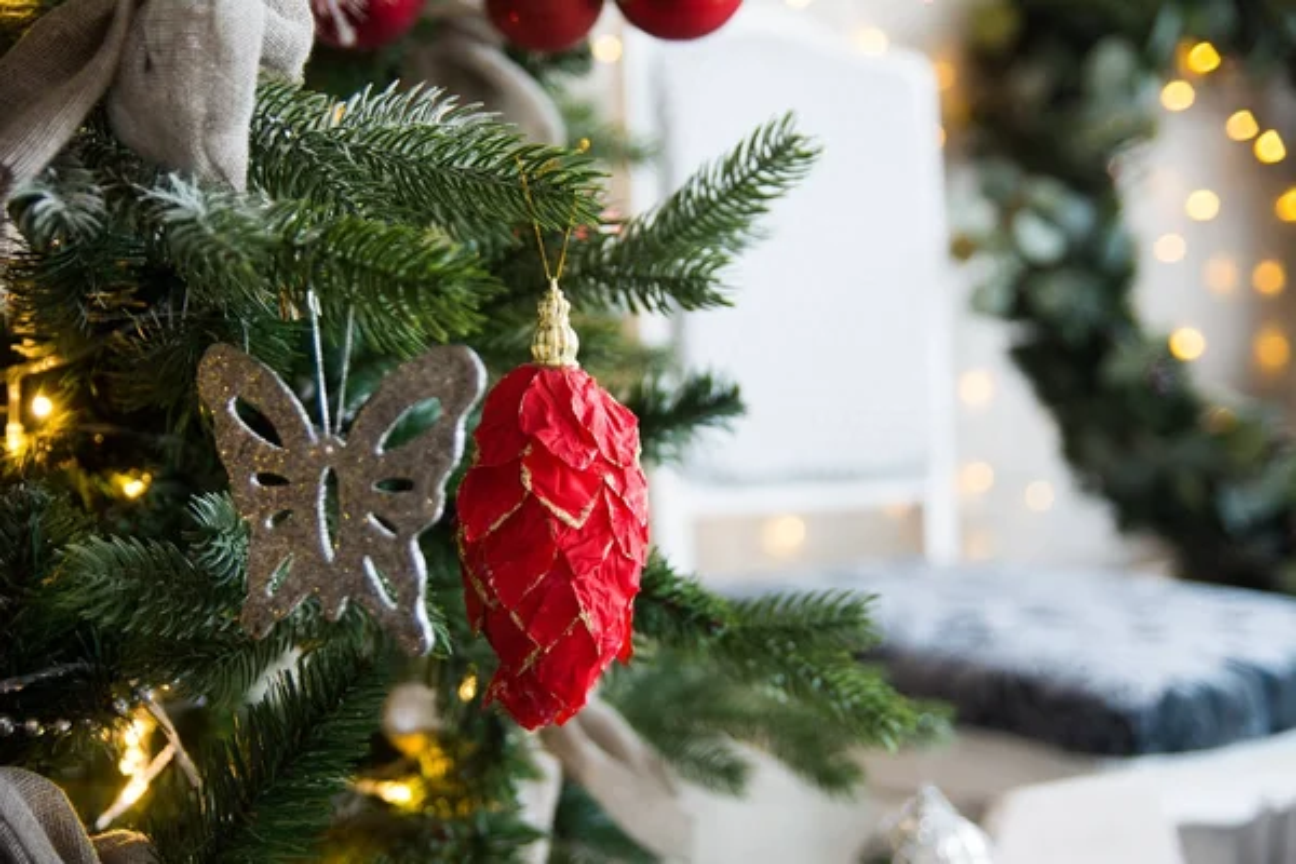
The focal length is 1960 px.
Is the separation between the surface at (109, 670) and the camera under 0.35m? Nope.
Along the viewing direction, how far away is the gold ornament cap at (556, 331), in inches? About 24.9in.
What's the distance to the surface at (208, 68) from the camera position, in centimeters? About 57.1cm.
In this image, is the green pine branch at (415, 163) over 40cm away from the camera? Yep.
